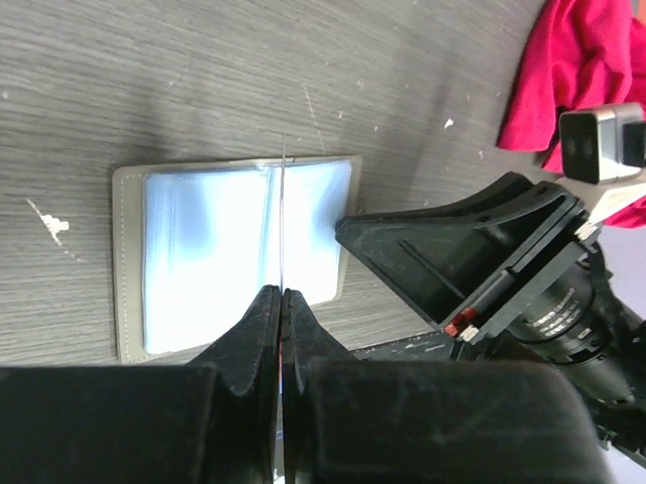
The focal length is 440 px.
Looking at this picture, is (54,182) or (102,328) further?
(102,328)

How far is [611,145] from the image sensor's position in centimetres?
24.5

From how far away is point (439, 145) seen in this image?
1.122ft

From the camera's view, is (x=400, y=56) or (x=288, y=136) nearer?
(x=288, y=136)

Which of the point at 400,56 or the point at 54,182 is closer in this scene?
the point at 54,182

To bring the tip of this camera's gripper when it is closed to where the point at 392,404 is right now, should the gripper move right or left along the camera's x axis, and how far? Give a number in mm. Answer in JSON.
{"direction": "right", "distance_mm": 21}

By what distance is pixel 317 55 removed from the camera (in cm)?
23.6

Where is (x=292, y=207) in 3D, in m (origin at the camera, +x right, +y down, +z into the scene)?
(-0.019, -0.021, 0.259)

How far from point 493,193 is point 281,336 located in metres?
0.219

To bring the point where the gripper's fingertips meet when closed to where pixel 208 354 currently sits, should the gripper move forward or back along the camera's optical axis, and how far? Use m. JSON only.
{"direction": "back", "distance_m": 0.062}

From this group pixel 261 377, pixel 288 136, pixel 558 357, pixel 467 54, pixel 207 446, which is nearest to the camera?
pixel 207 446

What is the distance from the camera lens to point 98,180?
0.590ft

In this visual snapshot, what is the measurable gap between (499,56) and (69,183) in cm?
32.7

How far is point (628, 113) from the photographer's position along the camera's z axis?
24.1 cm

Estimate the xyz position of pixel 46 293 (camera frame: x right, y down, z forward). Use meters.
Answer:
(-0.121, 0.023, 0.181)

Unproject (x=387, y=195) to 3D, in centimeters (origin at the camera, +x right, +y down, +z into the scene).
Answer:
(4.5, -3.4, 31.9)

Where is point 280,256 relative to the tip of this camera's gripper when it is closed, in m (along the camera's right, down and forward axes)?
(-0.011, -0.010, 0.112)

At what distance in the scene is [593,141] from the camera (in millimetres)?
251

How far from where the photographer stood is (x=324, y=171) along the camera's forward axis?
26.9cm

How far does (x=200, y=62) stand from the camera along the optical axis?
0.632 ft

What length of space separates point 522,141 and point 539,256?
0.190 m

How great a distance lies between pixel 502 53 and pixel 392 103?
0.428ft

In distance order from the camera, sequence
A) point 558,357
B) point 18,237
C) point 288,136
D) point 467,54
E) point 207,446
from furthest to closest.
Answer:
point 467,54 → point 558,357 → point 288,136 → point 18,237 → point 207,446

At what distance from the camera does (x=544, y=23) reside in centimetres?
36.8

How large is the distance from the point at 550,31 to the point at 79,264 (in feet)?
1.266

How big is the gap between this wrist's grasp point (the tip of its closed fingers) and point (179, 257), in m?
0.090
